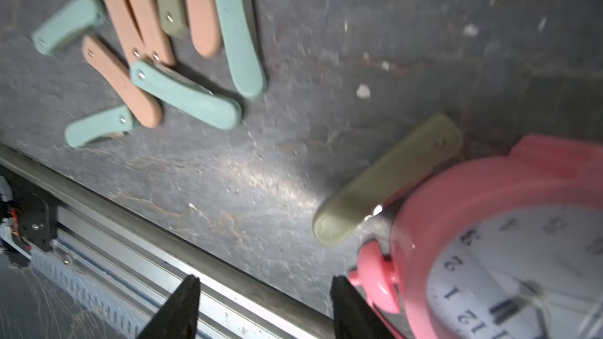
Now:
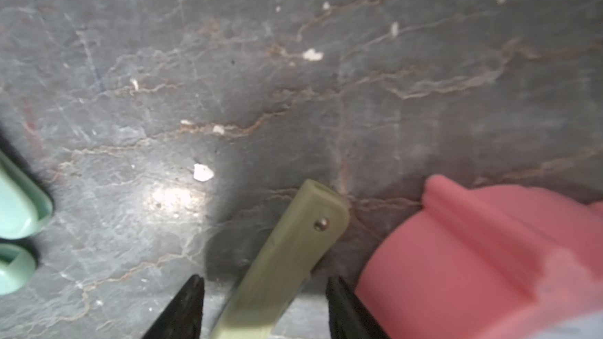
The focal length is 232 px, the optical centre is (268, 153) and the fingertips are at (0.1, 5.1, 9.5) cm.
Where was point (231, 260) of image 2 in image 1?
[357, 159]
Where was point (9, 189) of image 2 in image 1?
[256, 68]
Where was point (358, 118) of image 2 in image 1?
[491, 81]
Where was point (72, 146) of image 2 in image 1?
[293, 56]
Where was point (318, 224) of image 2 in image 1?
[436, 144]
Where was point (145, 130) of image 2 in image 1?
[339, 55]
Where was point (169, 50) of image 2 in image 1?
[374, 11]
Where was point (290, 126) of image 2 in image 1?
[437, 75]
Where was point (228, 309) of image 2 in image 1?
[334, 199]
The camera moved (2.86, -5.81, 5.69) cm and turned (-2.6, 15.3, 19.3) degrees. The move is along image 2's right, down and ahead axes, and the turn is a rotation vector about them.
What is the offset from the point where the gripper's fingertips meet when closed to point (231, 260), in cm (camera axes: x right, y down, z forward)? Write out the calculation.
Same point in image 1: (357, 159)
Lens distortion: small
Without the rotation = (357, 159) rotated by (2.6, -15.3, -19.3) degrees = (288, 131)
Shift in y = 131 - 260 = -129 px
Pixels from centre = 131 - 153 = -22 px
Depth = (focal length * move down - pixels from centre * move ahead) / shift = (232 * (-5.81) - (-22) * 5.69) / (-129) = (-1347.92 - (-125.18)) / (-129) = -1222.74 / (-129) = 9.5 cm
Right of the camera ~ -1.5 cm
Down from the camera ~ 4.1 cm
Offset = (right, down, depth) - fingertips = (-1.5, 4.1, 9.5) - (0.1, 5.1, 9.5) = (-1.6, -1.0, 0.0) cm
Would the fingertips close on that exact spot? yes
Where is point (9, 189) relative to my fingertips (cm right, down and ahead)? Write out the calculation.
Same point in image 1: (256, 68)
Lens distortion: small
Without the rotation = (256, 68) rotated by (2.6, -15.3, -19.3) degrees = (159, 70)
Shift in x = 159 - 9 = 150 px
Pixels from centre = 159 - 268 = -109 px
Depth = (focal length * move right - pixels from centre * move ahead) / shift = (232 * 2.86 - (-109) * 5.69) / 150 = (663.52 - (-620.21)) / 150 = 1283.73 / 150 = 8.6 cm
Right of the camera = (x - centre x) * depth / focal length = (9 - 268) * 8.6 / 232 = -9.6 cm
Down from the camera = (y - centre y) * depth / focal length = (189 - 153) * 8.6 / 232 = 1.3 cm
Offset = (right, down, depth) - fingertips = (-9.6, 1.3, 8.6) - (0.1, 5.1, 9.5) = (-9.7, -3.8, -0.9) cm
Would the fingertips close on that exact spot? no
